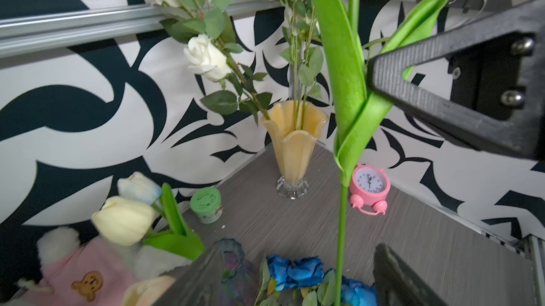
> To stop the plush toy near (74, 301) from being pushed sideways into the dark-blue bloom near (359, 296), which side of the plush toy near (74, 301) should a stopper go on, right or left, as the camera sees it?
right
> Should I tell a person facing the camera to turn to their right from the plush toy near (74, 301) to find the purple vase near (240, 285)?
no
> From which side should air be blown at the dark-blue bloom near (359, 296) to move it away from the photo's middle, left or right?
left
